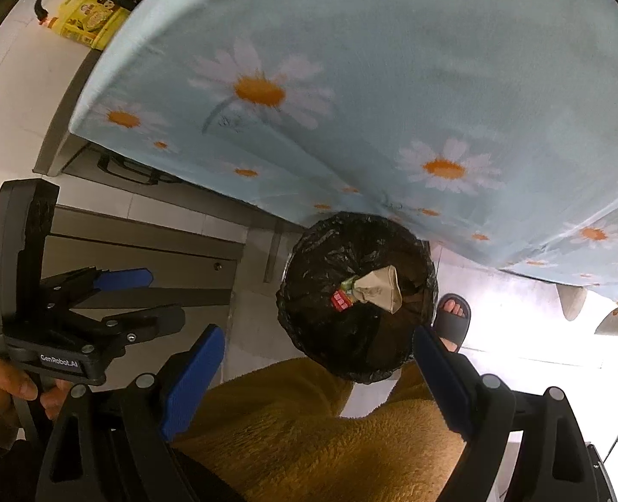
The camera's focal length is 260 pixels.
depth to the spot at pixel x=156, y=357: 0.779 meters
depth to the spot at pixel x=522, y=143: 0.068 meters
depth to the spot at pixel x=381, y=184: 0.180 meters
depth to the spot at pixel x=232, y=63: 0.072 meters
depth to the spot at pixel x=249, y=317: 1.063 meters
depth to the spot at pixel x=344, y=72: 0.069 meters
